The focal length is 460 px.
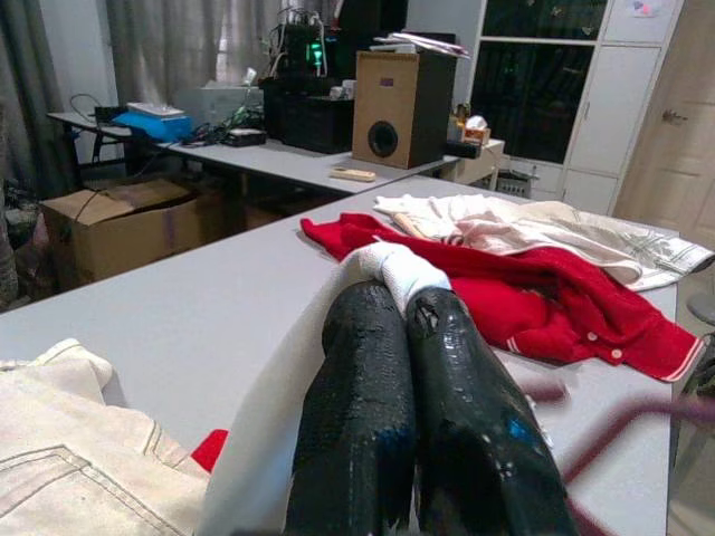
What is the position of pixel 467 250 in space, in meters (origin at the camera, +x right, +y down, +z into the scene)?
(0.149, -0.025, 0.627)

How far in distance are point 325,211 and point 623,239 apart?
1.895 ft

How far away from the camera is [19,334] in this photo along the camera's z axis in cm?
49.6

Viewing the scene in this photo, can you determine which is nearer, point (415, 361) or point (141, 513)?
point (415, 361)

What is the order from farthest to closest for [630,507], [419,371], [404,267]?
[630,507]
[404,267]
[419,371]

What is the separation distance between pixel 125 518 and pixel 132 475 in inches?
1.16

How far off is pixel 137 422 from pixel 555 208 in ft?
2.893

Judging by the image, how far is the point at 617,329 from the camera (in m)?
0.566

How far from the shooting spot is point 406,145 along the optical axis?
1327mm

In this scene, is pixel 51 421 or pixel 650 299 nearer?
pixel 51 421

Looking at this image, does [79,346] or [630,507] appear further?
[79,346]

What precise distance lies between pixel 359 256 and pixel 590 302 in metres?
0.562

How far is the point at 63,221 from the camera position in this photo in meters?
1.239

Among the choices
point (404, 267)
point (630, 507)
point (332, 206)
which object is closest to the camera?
point (404, 267)

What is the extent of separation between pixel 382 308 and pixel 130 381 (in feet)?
1.450

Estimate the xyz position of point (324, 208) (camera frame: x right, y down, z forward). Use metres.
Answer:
(-0.073, -0.129, 0.967)

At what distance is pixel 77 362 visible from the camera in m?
0.384

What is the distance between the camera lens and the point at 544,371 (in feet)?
1.685

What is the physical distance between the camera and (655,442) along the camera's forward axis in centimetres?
42.7

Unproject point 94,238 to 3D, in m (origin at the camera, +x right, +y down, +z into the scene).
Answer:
(-0.705, -0.082, 1.208)

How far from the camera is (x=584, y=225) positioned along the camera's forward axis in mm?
887

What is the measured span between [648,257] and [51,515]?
0.902m

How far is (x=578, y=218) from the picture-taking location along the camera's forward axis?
0.915 m
